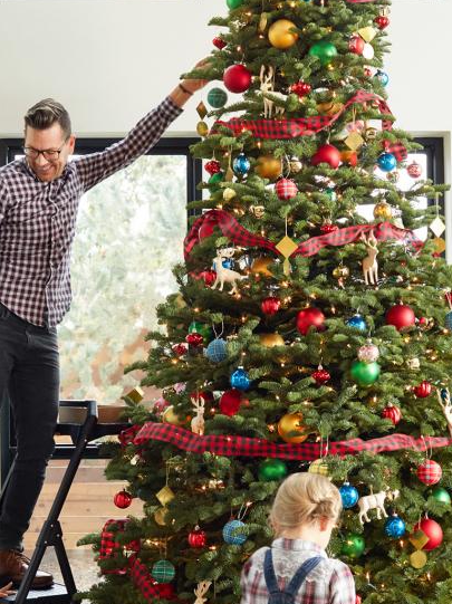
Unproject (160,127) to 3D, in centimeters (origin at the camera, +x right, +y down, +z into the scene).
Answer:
(-24, -63, 421)

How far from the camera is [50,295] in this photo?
13.1ft

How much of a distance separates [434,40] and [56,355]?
2.13 metres

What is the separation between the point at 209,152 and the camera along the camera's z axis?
142 inches

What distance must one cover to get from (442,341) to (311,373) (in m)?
0.42

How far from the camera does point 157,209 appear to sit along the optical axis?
495cm

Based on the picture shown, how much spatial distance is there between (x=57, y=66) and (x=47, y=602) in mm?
2244

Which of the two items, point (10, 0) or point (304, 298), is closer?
point (304, 298)

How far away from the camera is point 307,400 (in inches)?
131

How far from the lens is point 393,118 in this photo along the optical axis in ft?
12.1

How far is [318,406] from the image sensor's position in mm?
3315

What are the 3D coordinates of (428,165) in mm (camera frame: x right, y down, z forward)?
(875, -587, 4968)

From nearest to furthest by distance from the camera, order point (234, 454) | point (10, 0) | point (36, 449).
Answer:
point (234, 454)
point (36, 449)
point (10, 0)

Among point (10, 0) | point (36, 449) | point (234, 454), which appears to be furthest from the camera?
point (10, 0)

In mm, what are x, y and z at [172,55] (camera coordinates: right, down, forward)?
(-221, -1019, 4807)

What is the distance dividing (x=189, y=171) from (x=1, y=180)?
1.20m

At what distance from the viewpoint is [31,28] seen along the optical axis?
4.79 m

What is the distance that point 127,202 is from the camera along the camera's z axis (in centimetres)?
495

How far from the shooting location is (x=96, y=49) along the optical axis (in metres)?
4.80

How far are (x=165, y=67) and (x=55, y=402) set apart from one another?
159cm

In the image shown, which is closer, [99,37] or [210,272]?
[210,272]

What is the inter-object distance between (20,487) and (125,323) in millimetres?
1157
